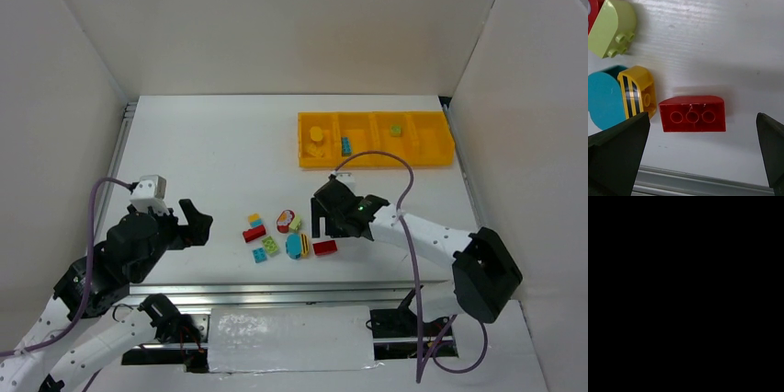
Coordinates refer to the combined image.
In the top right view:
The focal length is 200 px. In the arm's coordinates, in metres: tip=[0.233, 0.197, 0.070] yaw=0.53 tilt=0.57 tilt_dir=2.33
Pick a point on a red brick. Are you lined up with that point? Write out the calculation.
Red brick: at (691, 114)
Spot straight below the gripper: (709, 101)
Offset right in the picture ≈ -0.017 m
Offset up in the picture ≈ -0.015 m
Picture right, in the arm's axes = (cos(yaw), sin(yaw)) = (cos(0.53), sin(0.53)) = (0.863, 0.506)
Picture up, in the arm's axes = (-sin(yaw), cos(yaw)) = (-0.506, 0.863)
Move = offset right × picture right + offset up × picture up = -0.017 × (0.863, 0.506) + (-0.015) × (-0.506, 0.863) = (-0.007, -0.022) m
Target = tip + move = (0.233, 0.197) + (-0.007, -0.022) = (0.226, 0.175) m
Distance to move = √((-0.007)² + (-0.022)²) = 0.023 m
Lined up (within 0.02 m)? 0.023 ≥ 0.02, so no
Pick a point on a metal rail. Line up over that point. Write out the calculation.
Metal rail: at (710, 189)
Spot straight below the gripper: (709, 101)
Offset right in the picture ≈ -0.003 m
Offset up in the picture ≈ -0.136 m
Picture right, in the arm's axes = (cos(yaw), sin(yaw)) = (cos(0.53), sin(0.53)) = (0.863, 0.506)
Picture up, in the arm's axes = (-sin(yaw), cos(yaw)) = (-0.506, 0.863)
Move = offset right × picture right + offset up × picture up = -0.003 × (0.863, 0.506) + (-0.136) × (-0.506, 0.863) = (0.066, -0.119) m
Target = tip + move = (0.233, 0.197) + (0.066, -0.119) = (0.299, 0.078) m
Distance to move = √(0.066² + (-0.119)²) = 0.136 m
Lined up before the move (within 0.02 m)? 0.136 ≥ 0.02, so no
